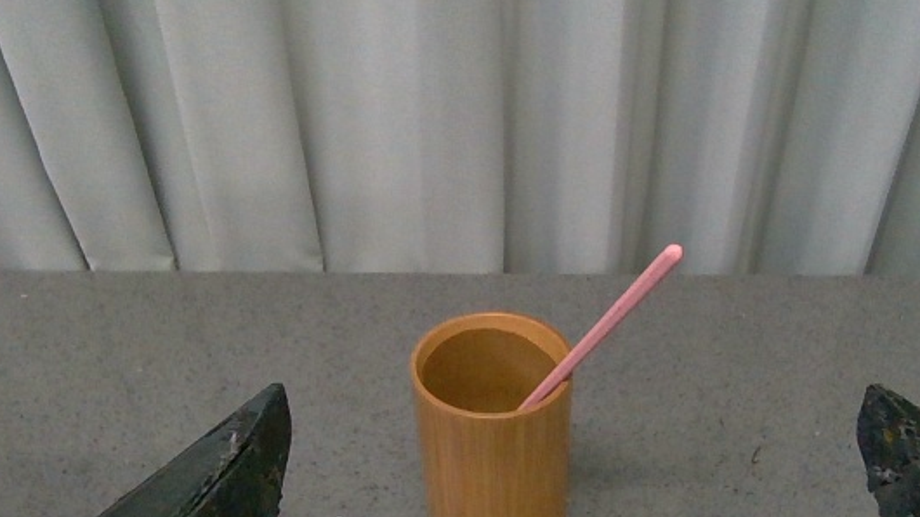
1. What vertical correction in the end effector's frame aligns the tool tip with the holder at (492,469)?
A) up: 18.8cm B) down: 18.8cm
B
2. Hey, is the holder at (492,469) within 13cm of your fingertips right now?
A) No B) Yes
A
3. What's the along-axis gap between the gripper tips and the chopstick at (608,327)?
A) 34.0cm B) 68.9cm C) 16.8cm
C
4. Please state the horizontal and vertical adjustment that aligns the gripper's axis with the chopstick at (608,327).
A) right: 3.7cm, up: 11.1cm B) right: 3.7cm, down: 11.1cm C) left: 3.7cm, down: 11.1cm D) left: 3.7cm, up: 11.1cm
B
